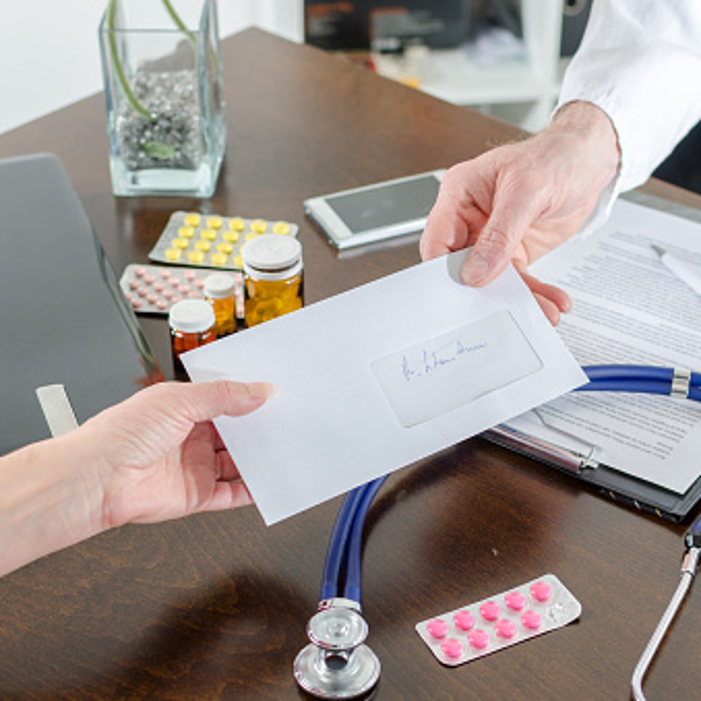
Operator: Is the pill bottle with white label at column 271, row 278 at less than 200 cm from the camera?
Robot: yes
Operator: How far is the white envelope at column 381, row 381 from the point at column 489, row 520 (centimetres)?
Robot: 11.7 cm
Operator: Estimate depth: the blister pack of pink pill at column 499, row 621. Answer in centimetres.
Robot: 98.2 cm
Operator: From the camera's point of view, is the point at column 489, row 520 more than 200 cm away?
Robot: no
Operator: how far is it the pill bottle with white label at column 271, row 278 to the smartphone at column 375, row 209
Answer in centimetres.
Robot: 22.7 cm
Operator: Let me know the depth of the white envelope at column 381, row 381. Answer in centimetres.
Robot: 102.9 cm
